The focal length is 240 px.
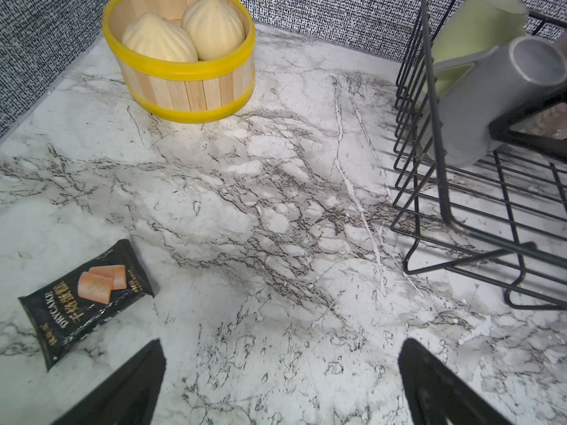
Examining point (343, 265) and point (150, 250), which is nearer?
point (150, 250)

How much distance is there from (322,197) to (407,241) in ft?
0.326

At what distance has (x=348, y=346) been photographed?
0.201 metres

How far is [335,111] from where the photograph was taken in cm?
33.0

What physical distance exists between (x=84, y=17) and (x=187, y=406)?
1.696ft

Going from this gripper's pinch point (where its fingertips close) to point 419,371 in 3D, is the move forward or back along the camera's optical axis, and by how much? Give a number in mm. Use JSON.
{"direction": "back", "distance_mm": 21}

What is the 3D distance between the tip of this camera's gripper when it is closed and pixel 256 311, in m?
0.112

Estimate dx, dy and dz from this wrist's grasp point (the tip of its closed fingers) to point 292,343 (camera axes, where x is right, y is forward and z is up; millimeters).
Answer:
(10, 101, -50)

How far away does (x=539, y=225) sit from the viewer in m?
0.295

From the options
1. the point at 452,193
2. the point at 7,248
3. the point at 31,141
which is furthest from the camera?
the point at 452,193

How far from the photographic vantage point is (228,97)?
0.906 ft

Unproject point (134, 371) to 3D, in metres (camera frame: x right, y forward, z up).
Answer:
(-0.052, 0.080, -0.052)

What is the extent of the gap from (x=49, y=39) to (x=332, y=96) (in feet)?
1.305

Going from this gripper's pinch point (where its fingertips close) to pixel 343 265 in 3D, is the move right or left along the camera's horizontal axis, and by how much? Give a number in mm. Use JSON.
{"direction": "right", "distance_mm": 61}

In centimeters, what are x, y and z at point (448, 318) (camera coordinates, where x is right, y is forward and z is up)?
(15.5, 22.6, -9.4)

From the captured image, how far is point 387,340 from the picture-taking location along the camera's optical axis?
0.209 metres

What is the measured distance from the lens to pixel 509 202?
29.3cm

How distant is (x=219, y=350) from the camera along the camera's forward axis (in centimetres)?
18.4

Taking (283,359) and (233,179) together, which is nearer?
(283,359)

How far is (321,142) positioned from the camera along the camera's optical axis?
300 millimetres

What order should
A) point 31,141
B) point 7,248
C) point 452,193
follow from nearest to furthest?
point 7,248 → point 31,141 → point 452,193

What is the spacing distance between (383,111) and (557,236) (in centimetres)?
24.8

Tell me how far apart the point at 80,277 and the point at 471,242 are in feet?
1.219

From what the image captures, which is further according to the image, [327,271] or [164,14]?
[164,14]

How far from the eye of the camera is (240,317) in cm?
19.7

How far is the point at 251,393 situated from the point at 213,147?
0.225m

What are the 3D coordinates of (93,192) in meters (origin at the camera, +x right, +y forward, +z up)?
(-0.182, 0.223, 0.017)
